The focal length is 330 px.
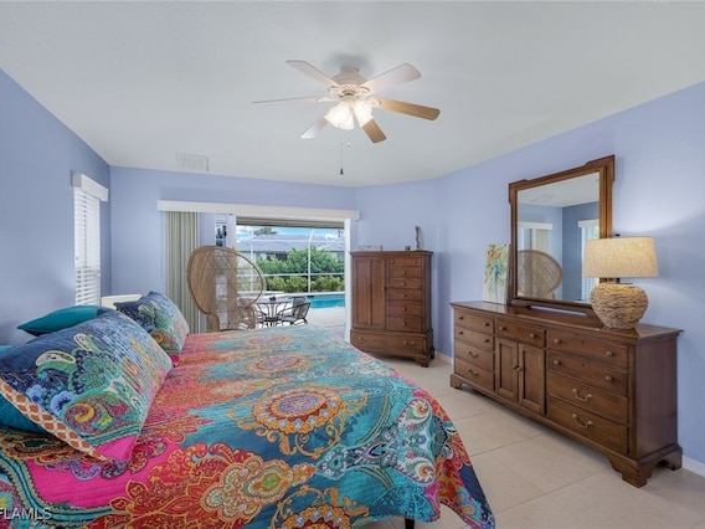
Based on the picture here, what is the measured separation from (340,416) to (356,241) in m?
3.88

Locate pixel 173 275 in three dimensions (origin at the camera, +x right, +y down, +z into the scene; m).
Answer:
(-2.24, 0.13, 4.26)

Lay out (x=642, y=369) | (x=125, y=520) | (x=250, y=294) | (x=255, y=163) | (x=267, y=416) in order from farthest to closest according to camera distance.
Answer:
(x=250, y=294), (x=255, y=163), (x=642, y=369), (x=267, y=416), (x=125, y=520)

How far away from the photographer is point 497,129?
2.84 metres

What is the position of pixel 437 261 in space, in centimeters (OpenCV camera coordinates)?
(118, -4, 456)

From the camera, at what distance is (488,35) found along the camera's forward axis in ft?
5.39

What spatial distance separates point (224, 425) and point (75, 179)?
2.70 meters

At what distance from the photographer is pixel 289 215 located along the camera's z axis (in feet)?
15.4

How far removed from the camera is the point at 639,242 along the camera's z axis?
2.10m

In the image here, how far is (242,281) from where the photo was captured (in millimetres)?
4566

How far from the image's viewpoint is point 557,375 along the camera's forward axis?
7.94 ft

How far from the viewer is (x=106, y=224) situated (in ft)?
12.5

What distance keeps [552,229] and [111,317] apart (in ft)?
11.0

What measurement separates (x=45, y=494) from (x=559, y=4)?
2.62m

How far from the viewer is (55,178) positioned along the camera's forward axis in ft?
8.32

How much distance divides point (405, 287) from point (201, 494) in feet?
11.1

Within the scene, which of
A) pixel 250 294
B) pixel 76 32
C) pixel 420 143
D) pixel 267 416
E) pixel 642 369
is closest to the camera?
pixel 267 416

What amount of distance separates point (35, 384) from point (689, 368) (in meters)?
3.36

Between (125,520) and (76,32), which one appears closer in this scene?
(125,520)

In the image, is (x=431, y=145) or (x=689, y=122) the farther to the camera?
(x=431, y=145)

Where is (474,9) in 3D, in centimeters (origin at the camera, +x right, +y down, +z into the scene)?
(55, -114, 148)

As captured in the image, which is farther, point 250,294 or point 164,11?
point 250,294

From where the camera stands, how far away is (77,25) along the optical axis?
162 centimetres
